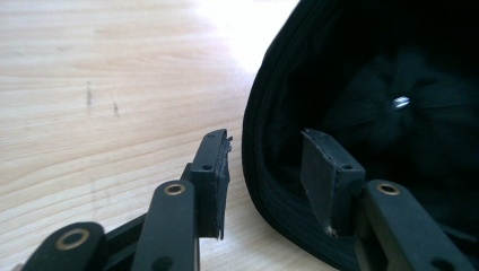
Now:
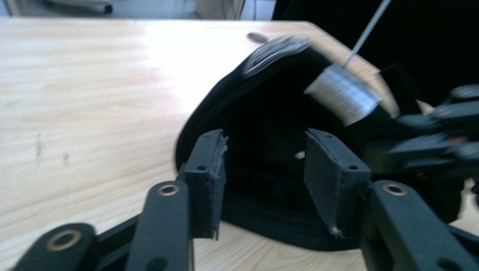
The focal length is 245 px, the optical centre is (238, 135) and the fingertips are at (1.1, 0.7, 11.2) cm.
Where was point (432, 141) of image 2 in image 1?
out of view
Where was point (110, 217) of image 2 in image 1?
[159, 179]
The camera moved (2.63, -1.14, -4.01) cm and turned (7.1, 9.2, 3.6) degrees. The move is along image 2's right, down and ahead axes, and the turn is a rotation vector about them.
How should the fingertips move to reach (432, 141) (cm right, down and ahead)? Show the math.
In image 1: out of view, so can't triangulate
Depth by eye ≈ 13.0 cm
Right of the camera = (x - centre x) · depth / focal length = (432 - 238) · 13.0 / 245 = 10.3 cm
Down from the camera = (y - centre y) · depth / focal length = (141 - 135) · 13.0 / 245 = 0.3 cm
Offset = (right, down, depth) - fingertips = (10.3, 0.3, 13.0) - (1.1, 0.7, 11.2) = (9.2, -0.4, 1.8) cm
Is that point where the fingertips would close? no
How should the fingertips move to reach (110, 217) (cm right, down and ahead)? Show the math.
In image 1: (159, 179)
Lens distortion: small
With the camera's turn undone = (159, 179) rotated by (-7.1, -9.2, -3.6) degrees = (114, 222)
Parallax in y = 222 - 217 = 5 px, too small to triangulate
Depth by eye ≈ 20.3 cm
Right of the camera = (x - centre x) · depth / focal length = (110 - 238) · 20.3 / 245 = -10.6 cm
Down from the camera = (y - centre y) · depth / focal length = (217 - 135) · 20.3 / 245 = 6.8 cm
Offset = (right, down, depth) - fingertips = (-10.6, 6.8, 20.3) - (1.1, 0.7, 11.2) = (-11.7, 6.1, 9.1) cm
Is that point where the fingertips would close? no
